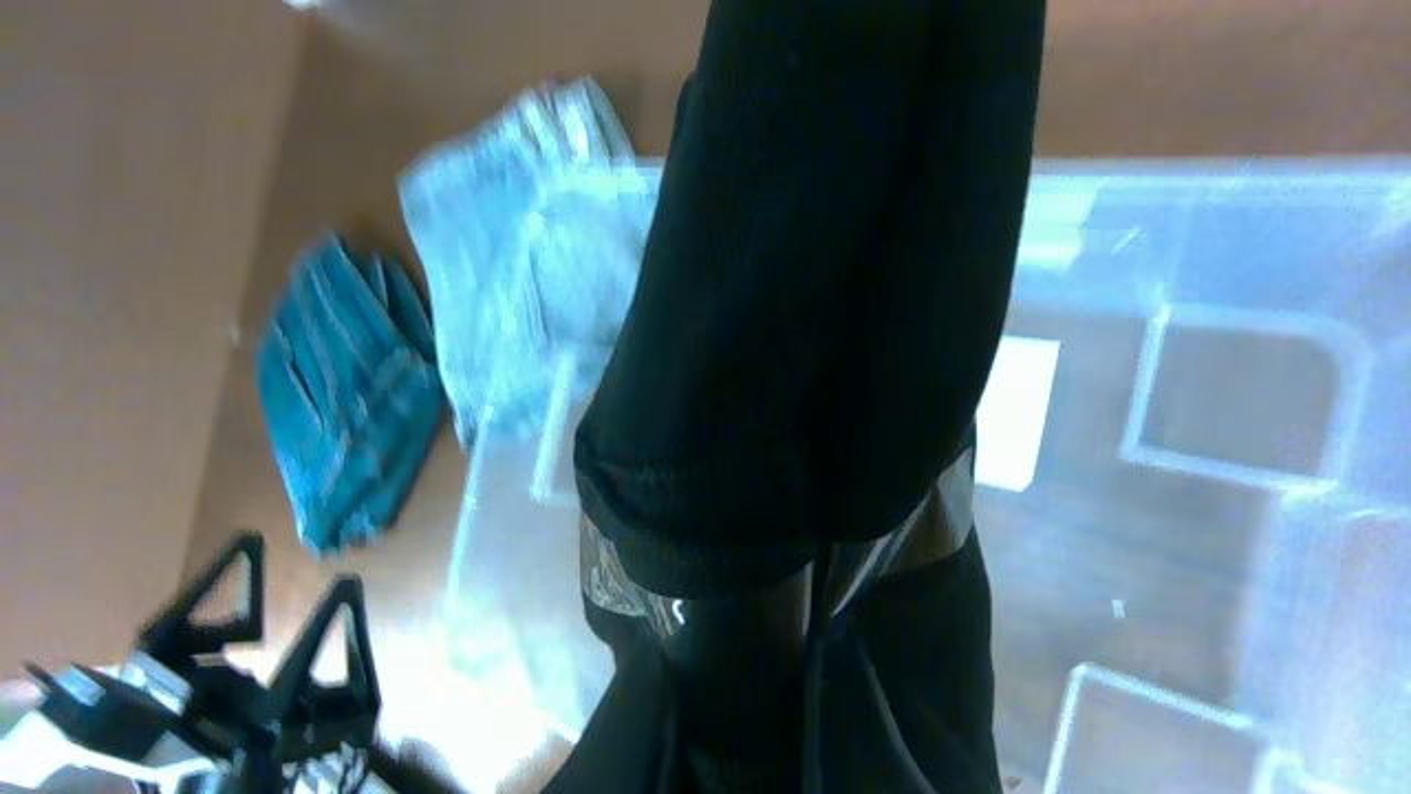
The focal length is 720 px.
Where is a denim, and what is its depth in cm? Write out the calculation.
Location: (345, 365)
Endpoints: (317, 242), (385, 528)
Apparent size = sqrt((385 - 317)^2 + (528 - 242)^2) = 294 px
Real size ≈ 27.1 cm
Depth = focal length * real size / apparent size = 720 * 27.1 / 294 = 66.4 cm
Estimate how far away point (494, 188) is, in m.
0.563
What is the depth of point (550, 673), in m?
0.517
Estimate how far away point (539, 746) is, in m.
0.512
